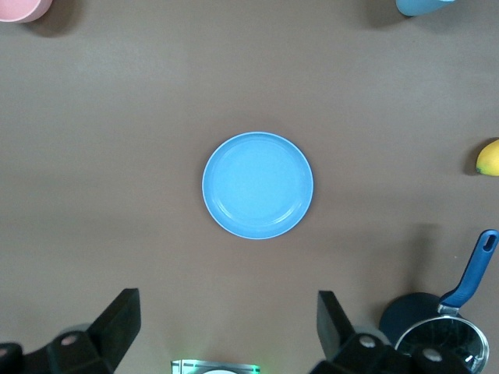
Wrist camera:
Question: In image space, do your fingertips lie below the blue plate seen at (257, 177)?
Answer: Yes

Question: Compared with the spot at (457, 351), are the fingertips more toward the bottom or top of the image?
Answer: Top

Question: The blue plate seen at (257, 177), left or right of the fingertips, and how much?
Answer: Right: 1.0 inches

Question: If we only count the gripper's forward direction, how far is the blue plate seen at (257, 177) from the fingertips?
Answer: Around 15.8 inches

